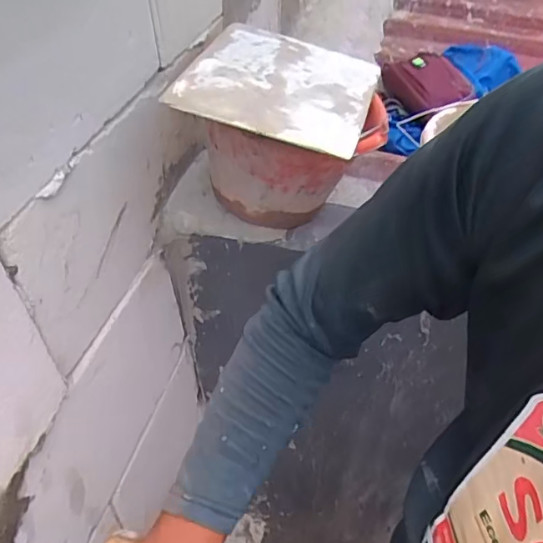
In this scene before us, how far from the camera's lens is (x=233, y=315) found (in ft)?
2.607

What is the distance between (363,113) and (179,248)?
0.988 ft

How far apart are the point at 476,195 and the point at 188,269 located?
522mm

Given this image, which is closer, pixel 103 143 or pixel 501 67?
pixel 103 143

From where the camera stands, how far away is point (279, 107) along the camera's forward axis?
0.529 metres

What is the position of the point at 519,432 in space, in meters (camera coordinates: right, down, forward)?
(0.122, 0.079, 0.262)

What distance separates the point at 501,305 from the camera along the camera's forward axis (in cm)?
28.2

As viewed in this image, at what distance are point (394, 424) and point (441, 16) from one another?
115.4 centimetres

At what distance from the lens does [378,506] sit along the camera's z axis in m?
1.109

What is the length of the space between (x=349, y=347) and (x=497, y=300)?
6.89 inches

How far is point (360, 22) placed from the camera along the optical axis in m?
1.233

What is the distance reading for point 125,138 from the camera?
55.9cm

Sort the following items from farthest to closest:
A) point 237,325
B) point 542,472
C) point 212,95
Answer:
point 237,325, point 212,95, point 542,472

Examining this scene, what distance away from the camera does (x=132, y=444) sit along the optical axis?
2.281 ft

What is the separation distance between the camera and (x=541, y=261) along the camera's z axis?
0.824 ft

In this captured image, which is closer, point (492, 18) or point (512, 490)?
point (512, 490)

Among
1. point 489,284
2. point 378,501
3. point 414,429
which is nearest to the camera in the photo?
point 489,284

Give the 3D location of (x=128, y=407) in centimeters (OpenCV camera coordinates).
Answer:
(-18.2, 17.2, 68.5)

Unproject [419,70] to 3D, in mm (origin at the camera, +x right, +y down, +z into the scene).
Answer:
(255, -345, 915)

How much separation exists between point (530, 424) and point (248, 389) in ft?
0.729

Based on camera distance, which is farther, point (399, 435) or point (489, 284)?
point (399, 435)

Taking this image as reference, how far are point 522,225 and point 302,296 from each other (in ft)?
0.634

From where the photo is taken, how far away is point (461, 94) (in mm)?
882
